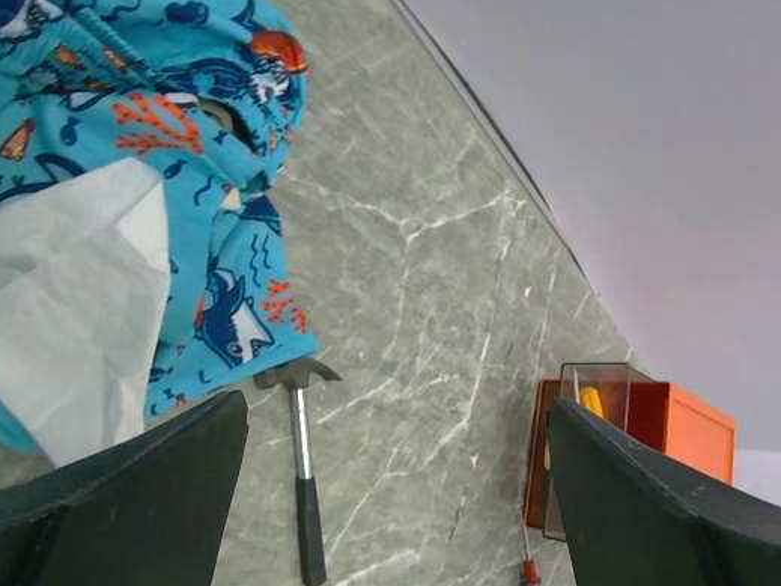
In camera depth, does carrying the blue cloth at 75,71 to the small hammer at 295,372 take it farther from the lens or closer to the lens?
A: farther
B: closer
A
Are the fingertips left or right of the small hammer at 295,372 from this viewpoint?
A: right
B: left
A
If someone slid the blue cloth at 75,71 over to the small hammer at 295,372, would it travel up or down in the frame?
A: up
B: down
B
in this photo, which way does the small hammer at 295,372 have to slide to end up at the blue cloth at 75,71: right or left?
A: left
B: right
A
